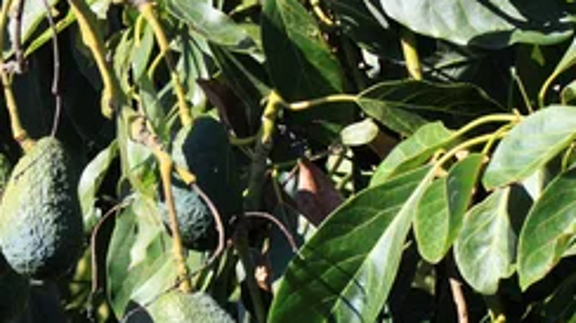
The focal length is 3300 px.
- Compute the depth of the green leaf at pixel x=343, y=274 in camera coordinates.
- 7.6 ft.
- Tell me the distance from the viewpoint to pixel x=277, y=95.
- 8.1 ft.
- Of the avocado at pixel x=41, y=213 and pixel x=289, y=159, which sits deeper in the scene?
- Pixel x=289, y=159.
